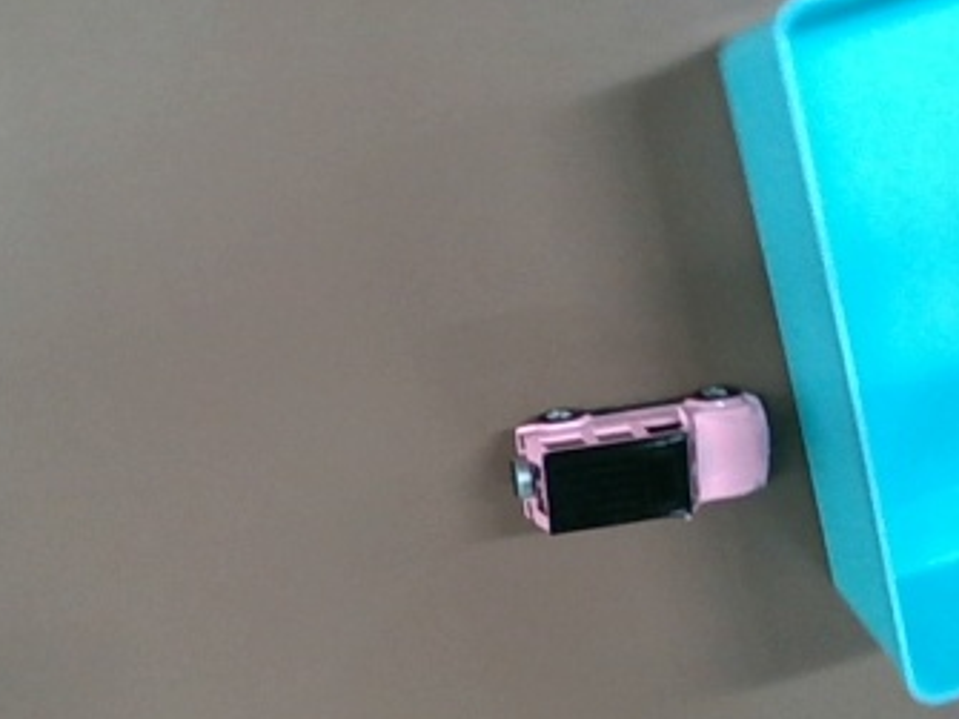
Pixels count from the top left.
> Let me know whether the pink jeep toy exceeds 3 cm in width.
Yes
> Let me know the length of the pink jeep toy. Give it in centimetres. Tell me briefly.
I'd guess 13.0 cm.
